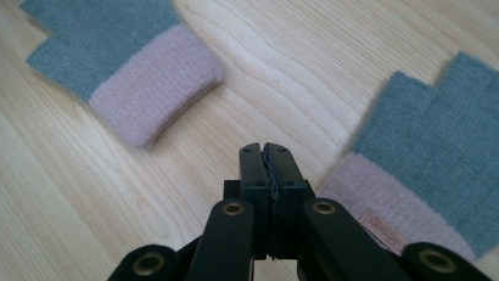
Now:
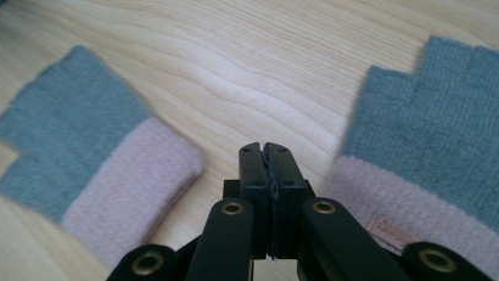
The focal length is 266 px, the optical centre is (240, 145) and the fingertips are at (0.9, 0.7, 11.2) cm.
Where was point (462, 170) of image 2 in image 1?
[454, 185]
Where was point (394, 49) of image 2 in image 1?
[422, 57]
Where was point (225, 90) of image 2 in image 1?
[251, 66]
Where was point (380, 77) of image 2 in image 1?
[402, 83]
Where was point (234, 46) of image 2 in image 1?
[267, 21]
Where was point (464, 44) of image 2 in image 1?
[489, 67]
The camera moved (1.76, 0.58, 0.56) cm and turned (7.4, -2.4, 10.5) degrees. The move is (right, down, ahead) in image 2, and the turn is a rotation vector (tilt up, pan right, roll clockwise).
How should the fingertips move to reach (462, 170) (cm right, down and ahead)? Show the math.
In image 1: (454, 185)
Lens distortion: small
With the camera's turn undone = (454, 185) rotated by (-7.4, 2.4, -10.5) degrees = (485, 179)
Disparity in x = 485 - 462 = 23 px
Pixels from centre = 485 - 240 = 245 px
Depth = (focal length * move right - pixels from centre * move ahead) / disparity = (266 * 1.76 - 245 * 0.56) / 23 = (468.16 - 137.2) / 23 = 330.96 / 23 = 14.4 cm
Right of the camera ~ 12.2 cm
Down from the camera ~ 1.4 cm
From the fingertips = (right, down, depth) - fingertips = (12.2, 1.4, 14.4) - (0.9, 0.7, 11.2) = (11.3, 0.7, 3.2) cm
Between the fingers? no
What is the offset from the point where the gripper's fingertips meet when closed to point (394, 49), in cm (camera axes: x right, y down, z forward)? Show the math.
In image 1: (422, 57)
Lens distortion: small
With the camera's turn undone = (422, 57) rotated by (-7.4, 2.4, -10.5) degrees = (415, 60)
Disparity in x = 415 - 394 = 21 px
Pixels from centre = 415 - 240 = 175 px
Depth = (focal length * move right - pixels from centre * move ahead) / disparity = (266 * 1.76 - 175 * 0.56) / 21 = (468.16 - 98) / 21 = 370.16 / 21 = 17.6 cm
Right of the camera ~ 10.3 cm
Down from the camera ~ -6.5 cm
From the fingertips = (right, down, depth) - fingertips = (10.3, -6.5, 17.6) - (0.9, 0.7, 11.2) = (9.4, -7.2, 6.4) cm
Between the fingers? no
